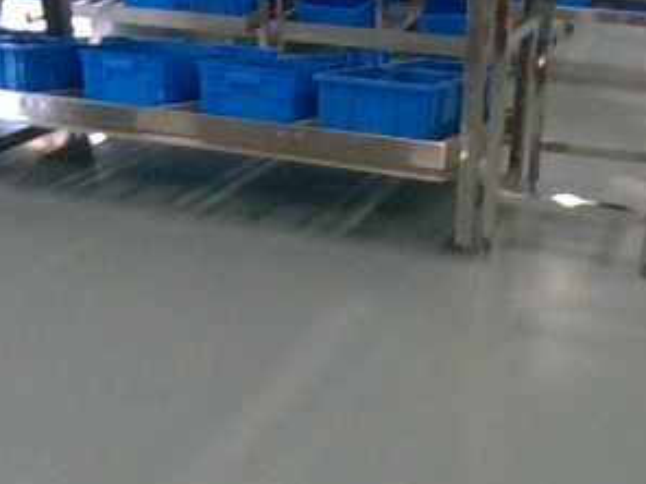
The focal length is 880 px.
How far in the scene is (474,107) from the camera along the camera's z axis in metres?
2.428

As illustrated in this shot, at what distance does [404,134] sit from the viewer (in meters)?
2.420

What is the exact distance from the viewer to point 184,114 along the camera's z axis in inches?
105.44

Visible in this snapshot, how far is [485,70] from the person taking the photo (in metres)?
2.391
